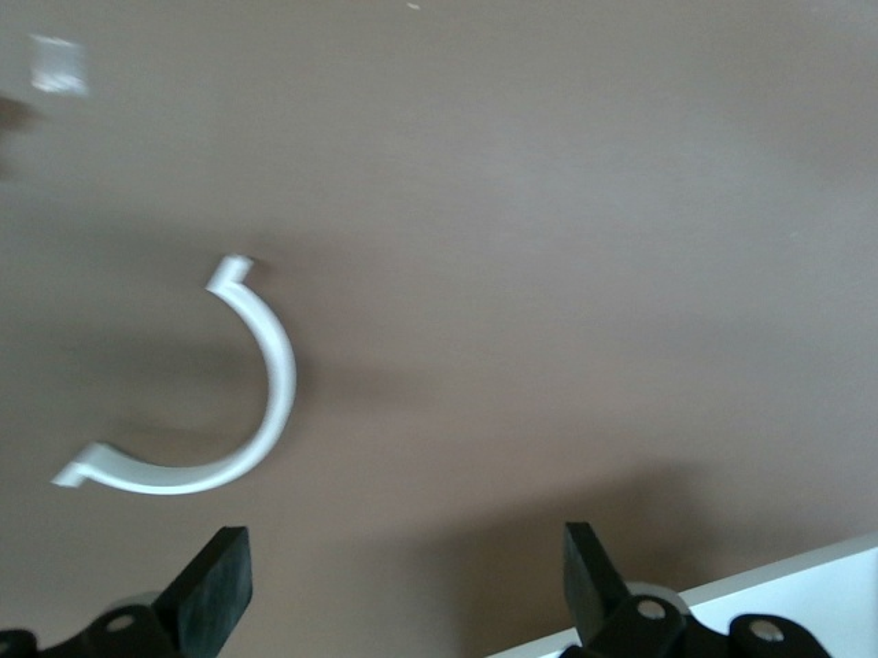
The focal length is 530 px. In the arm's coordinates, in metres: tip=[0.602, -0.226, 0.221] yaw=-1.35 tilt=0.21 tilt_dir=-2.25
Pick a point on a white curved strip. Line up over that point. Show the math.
White curved strip: at (102, 465)
Where the gripper would land: (386, 346)
Error right in the picture ~ -0.196 m
Error up in the picture ~ -0.069 m
Picture right, in the arm's axes = (cos(yaw), sin(yaw)) = (cos(-1.35), sin(-1.35)) = (0.219, -0.976)
Picture up, in the arm's axes = (-sin(yaw), cos(yaw)) = (0.976, 0.219)
Move = error right * picture right + error up * picture up = -0.196 * (0.219, -0.976) + (-0.069) * (0.976, 0.219) = (-0.110, 0.176) m
New position = tip + move = (0.602, -0.226) + (-0.110, 0.176) = (0.492, -0.050) m
Distance to move = sqrt((-0.110)**2 + 0.176**2) = 0.208 m
Lined up already (within 0.02 m)? 0.208 >= 0.02, so no
